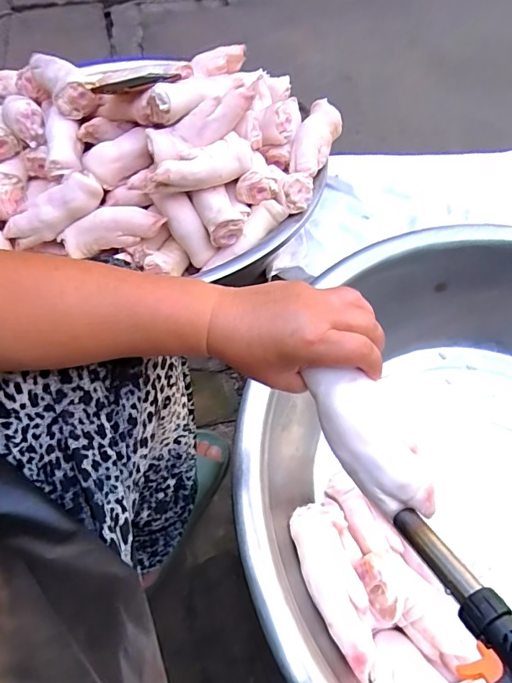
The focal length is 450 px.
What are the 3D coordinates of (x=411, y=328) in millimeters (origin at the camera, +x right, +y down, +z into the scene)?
(284, -23, 816)

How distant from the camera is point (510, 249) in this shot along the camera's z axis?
2.303 ft

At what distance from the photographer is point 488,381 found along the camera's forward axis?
820 millimetres

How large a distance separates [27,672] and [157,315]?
21.1 cm

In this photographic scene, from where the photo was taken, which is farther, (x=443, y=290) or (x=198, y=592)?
(x=443, y=290)

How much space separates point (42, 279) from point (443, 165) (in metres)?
1.06

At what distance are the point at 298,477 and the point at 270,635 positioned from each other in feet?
0.93

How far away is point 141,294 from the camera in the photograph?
0.32 meters

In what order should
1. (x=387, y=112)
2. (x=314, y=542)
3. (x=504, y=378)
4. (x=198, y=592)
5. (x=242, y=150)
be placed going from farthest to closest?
(x=387, y=112), (x=504, y=378), (x=242, y=150), (x=198, y=592), (x=314, y=542)

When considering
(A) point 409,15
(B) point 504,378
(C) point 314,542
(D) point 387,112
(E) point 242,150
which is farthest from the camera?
(A) point 409,15

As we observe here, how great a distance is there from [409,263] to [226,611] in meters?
0.60

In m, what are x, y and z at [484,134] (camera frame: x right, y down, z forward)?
(0.687, -0.622, 1.343)

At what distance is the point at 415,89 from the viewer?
4.643 ft

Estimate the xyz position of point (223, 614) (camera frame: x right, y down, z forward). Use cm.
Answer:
(-4.7, 38.9, 63.5)

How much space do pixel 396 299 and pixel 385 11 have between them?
1386mm

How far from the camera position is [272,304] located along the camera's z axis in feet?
1.09

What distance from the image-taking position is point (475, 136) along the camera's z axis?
134.1 centimetres

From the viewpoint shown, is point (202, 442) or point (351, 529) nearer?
point (351, 529)

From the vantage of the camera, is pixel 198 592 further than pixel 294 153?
No

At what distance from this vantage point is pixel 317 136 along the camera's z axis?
811 mm

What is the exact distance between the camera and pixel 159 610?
633mm

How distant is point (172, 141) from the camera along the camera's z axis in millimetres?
714

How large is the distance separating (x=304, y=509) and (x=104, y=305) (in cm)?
43.5
